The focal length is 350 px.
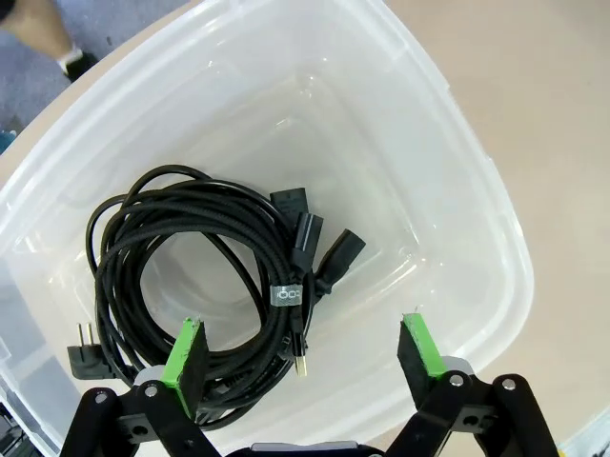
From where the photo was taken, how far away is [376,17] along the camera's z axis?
122 mm

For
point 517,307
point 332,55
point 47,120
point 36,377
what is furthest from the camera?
point 47,120

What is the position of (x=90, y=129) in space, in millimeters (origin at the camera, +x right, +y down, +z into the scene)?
(-105, -53, 143)

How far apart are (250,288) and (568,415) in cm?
40.6

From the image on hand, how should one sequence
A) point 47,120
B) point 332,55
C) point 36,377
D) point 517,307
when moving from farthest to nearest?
1. point 47,120
2. point 36,377
3. point 332,55
4. point 517,307

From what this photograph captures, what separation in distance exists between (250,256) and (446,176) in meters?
0.140

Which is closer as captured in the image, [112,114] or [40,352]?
[112,114]

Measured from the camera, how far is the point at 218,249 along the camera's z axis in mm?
243

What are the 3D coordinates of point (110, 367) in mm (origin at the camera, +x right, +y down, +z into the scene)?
(-154, 106, 232)

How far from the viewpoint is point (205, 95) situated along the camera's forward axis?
18.9 centimetres

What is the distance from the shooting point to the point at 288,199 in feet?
0.707

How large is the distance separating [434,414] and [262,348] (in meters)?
0.116

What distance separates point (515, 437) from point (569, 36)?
0.349 meters

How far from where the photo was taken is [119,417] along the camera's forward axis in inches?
3.32

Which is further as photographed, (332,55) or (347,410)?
(347,410)

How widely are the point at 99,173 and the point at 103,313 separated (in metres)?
0.091

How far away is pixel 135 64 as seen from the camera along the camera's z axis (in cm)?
12.8

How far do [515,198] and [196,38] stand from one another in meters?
0.256

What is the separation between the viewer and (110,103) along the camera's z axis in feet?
0.451

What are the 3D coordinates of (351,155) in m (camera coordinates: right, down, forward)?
(0.033, -0.055, 0.232)

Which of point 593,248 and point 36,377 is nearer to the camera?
point 36,377

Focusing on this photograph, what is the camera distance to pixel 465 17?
0.221 m

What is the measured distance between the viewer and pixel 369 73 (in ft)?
0.513
